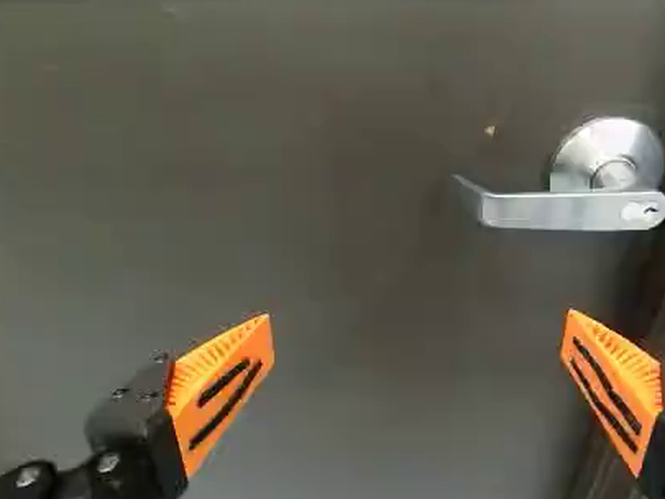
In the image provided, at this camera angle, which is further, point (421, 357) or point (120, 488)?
point (421, 357)

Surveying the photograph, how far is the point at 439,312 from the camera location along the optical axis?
36.3 centimetres

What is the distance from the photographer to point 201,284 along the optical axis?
1.311 feet

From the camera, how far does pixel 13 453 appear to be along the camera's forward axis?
0.600 meters

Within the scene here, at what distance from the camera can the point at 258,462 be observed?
1.701ft

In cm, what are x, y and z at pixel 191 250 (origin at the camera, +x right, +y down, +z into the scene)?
(-12.4, 0.0, 38.2)

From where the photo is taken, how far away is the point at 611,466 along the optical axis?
364 mm

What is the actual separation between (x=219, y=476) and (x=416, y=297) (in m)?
0.374

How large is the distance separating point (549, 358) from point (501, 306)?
0.085 metres

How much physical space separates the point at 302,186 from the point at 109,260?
0.202 metres

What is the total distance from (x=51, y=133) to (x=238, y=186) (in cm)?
14.8

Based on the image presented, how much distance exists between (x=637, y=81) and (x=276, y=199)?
289 millimetres

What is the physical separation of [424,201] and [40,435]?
0.569 m

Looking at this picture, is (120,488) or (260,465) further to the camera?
(260,465)

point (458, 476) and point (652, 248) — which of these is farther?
point (458, 476)

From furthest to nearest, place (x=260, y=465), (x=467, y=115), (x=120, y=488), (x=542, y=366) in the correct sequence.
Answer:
(x=260, y=465)
(x=542, y=366)
(x=467, y=115)
(x=120, y=488)

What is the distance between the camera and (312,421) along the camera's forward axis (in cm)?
46.6

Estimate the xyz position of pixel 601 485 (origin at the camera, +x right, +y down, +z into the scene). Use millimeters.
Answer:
(290, 259, 386)

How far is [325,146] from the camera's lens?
1.019ft

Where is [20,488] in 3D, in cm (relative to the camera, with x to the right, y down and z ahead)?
(-7.8, 6.0, 11.6)

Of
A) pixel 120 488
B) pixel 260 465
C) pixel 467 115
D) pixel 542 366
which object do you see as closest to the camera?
pixel 120 488

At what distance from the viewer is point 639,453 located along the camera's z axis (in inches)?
4.27

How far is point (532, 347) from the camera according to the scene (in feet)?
1.188
